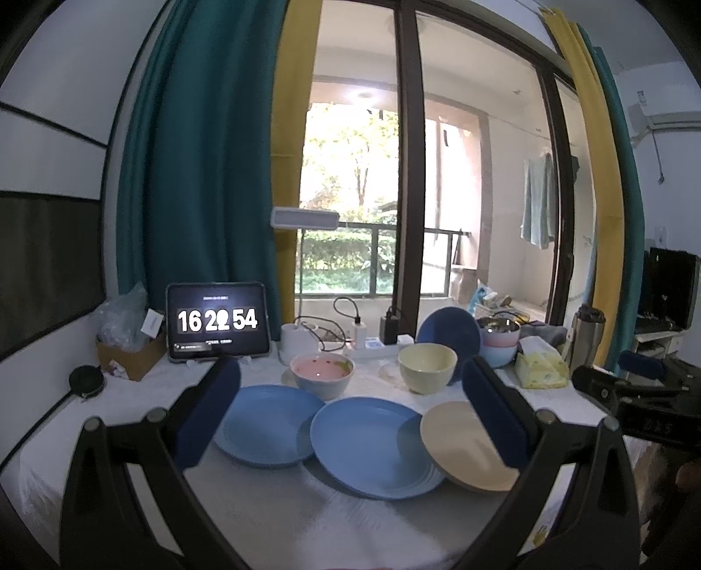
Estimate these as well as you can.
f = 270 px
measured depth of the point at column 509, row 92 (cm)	185.7
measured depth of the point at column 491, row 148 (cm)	208.9
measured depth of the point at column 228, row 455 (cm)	27.9
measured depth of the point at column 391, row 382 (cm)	52.5
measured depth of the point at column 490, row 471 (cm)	24.6
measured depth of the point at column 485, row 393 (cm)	8.7
